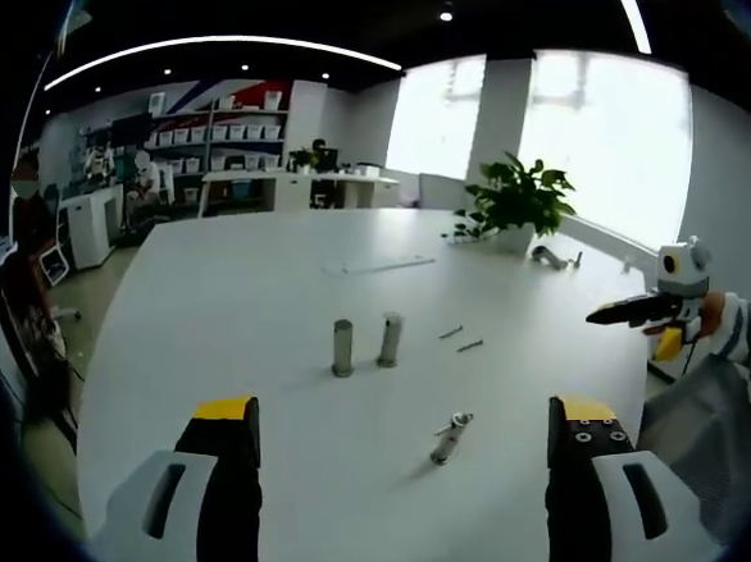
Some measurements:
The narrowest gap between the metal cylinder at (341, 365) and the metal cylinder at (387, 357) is 3.7 cm.
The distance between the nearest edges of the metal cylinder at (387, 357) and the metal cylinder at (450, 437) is 12.5 cm.
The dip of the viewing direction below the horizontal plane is 25°.
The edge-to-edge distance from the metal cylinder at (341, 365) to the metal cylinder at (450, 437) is 12.8 cm.
